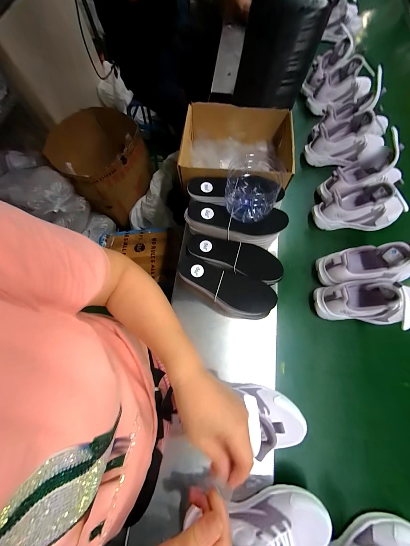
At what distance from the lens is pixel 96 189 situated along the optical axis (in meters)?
1.022

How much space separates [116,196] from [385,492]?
1348mm

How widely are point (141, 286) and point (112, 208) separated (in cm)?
105.1

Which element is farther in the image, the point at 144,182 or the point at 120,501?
the point at 144,182

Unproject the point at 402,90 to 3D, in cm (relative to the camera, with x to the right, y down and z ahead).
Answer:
(96.3, -89.0, 100.3)

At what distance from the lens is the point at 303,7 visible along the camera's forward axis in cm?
40.5

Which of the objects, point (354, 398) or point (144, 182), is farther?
point (144, 182)

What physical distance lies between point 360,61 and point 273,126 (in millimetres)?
339

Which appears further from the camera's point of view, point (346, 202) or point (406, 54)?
point (406, 54)

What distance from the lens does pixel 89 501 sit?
6.30 inches

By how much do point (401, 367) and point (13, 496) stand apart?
62.4cm

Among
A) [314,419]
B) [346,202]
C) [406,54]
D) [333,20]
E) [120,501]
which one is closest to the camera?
[120,501]

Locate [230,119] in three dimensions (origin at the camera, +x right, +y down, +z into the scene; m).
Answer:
(0.070, -0.420, 0.563)

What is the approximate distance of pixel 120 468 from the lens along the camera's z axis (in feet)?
0.742

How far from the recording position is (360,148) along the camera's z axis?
23.01 inches

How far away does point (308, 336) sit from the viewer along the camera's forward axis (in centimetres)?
47.6

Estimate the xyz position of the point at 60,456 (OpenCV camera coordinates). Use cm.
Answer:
(-10.1, 12.9, 14.4)

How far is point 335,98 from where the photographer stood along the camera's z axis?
2.160ft

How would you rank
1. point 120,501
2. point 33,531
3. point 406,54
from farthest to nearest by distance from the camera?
point 406,54, point 120,501, point 33,531

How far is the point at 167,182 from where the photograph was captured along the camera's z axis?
126.8 centimetres

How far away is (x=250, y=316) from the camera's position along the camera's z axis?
1.435ft

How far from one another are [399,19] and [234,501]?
219.6 centimetres

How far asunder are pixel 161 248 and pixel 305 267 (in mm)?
430
